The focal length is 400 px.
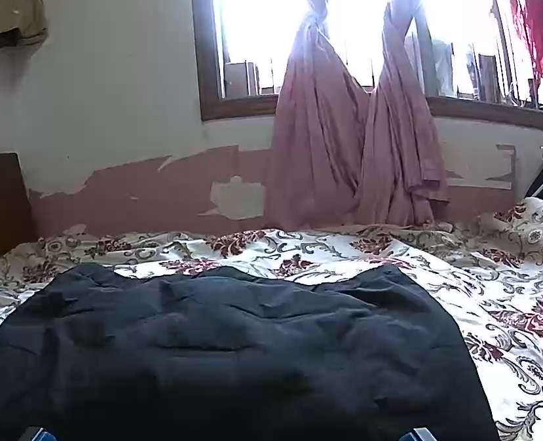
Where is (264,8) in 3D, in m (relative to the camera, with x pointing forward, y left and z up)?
(1.505, 0.000, 0.885)

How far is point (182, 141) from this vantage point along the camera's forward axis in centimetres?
155.3

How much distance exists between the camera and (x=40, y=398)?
295mm

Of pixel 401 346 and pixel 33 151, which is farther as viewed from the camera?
pixel 33 151

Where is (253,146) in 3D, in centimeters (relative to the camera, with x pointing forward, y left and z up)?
(153.2, 6.5, 28.5)

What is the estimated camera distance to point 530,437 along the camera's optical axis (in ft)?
0.90

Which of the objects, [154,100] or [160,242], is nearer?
[160,242]

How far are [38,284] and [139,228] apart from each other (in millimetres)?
562

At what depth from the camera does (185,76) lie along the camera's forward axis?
1.52 meters

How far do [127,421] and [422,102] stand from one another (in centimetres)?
143.2

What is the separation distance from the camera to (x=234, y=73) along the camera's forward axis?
155.1 centimetres

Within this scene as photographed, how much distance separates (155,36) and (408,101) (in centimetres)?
100.3

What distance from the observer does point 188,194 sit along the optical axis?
1579mm

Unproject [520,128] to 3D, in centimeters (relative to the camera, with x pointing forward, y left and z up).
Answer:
(137.1, -98.9, 42.5)

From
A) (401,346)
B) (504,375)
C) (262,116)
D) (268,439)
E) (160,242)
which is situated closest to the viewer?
(268,439)

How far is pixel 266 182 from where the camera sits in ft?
5.01

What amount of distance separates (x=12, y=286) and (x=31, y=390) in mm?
983

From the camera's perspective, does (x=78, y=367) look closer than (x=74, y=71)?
Yes

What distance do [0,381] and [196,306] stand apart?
0.721ft

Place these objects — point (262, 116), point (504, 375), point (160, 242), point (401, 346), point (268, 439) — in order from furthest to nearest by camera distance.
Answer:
point (262, 116) → point (160, 242) → point (504, 375) → point (401, 346) → point (268, 439)

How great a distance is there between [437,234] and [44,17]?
1.84 meters

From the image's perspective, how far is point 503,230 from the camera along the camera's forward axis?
3.900ft

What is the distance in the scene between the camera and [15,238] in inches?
57.06
